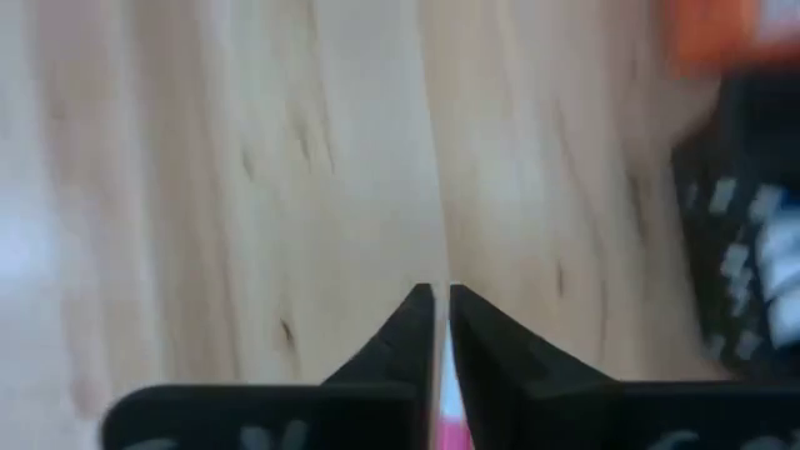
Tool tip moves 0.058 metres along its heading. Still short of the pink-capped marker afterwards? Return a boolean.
false
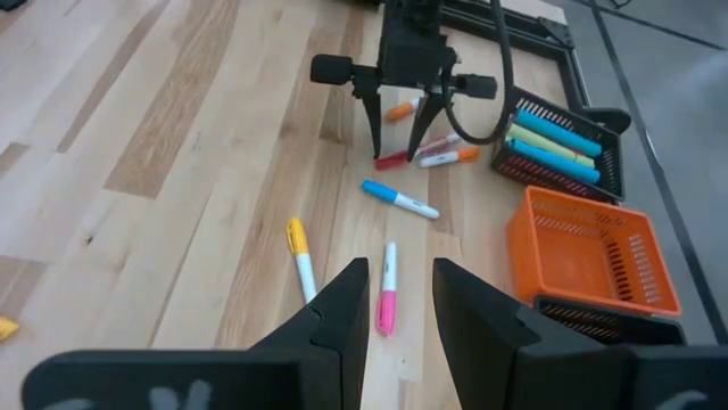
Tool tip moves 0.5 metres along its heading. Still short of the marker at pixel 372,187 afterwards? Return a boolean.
false
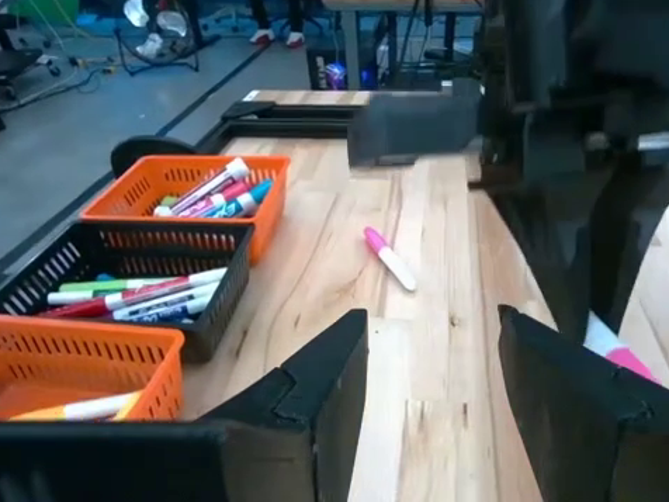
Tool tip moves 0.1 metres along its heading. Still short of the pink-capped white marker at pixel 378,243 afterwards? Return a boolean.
true
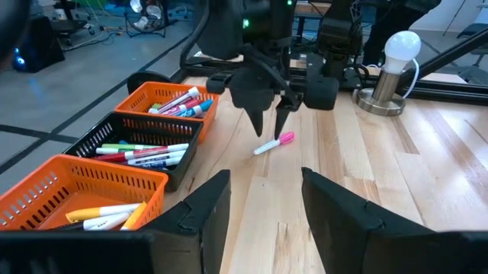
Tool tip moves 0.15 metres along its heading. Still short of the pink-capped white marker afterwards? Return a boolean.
true
